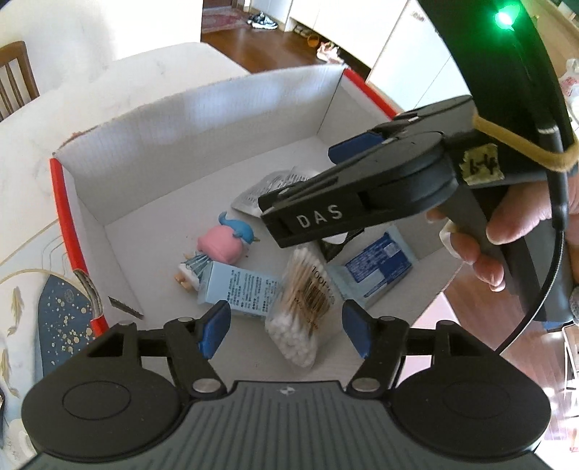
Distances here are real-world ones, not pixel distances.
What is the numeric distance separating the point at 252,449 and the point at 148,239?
0.734ft

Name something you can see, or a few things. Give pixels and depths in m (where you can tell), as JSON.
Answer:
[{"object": "silver sachet", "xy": [266, 188]}, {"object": "blue-labelled packet", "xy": [376, 267], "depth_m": 0.249}, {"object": "white box", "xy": [203, 119], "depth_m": 0.198}, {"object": "counter", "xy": [32, 173]}, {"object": "pale blue carton", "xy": [246, 293], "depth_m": 0.194}]

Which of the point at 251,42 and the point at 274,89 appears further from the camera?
the point at 251,42

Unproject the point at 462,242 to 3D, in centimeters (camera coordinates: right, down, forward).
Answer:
(12.2, -0.2, 16.3)

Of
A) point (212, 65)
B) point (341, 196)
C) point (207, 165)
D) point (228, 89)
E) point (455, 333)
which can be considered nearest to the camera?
point (455, 333)

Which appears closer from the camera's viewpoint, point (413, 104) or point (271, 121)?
point (271, 121)

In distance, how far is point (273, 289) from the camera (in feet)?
0.660

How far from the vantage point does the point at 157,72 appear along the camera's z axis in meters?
0.325

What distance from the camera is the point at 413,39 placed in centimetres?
118.4

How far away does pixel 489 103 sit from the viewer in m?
0.087

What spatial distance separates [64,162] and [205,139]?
12.3 cm

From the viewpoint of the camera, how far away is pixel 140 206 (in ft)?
0.761

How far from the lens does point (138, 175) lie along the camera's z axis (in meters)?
0.198

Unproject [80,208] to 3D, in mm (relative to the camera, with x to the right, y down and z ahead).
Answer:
(-152, -27, 155)

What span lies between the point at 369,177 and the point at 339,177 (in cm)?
1.9

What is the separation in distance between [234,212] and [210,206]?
0.081ft

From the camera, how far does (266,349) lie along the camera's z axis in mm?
216

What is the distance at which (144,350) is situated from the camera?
0.281 feet
